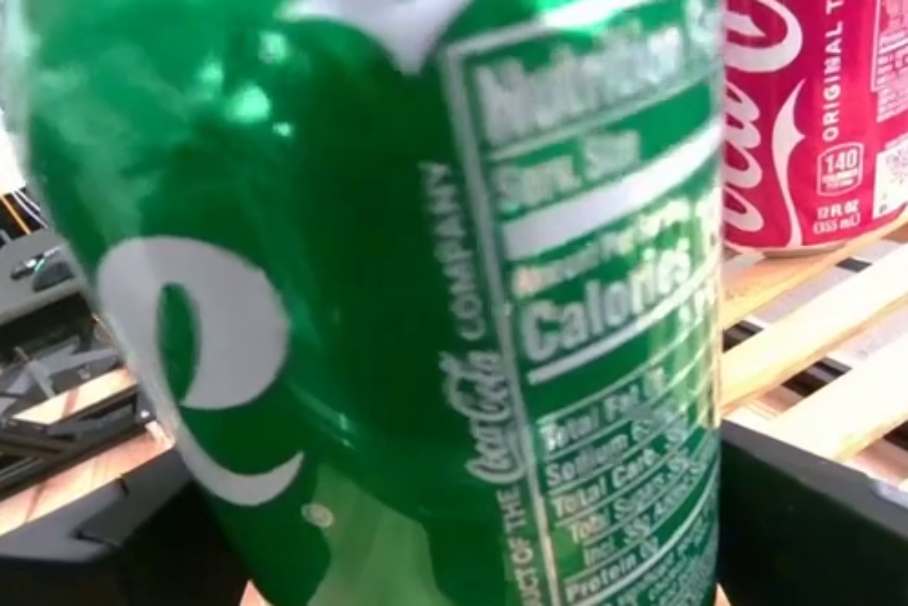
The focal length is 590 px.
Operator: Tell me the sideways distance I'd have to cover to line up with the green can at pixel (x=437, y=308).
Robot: 0.010 metres to the left.
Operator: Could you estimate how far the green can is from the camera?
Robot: 0.050 metres.
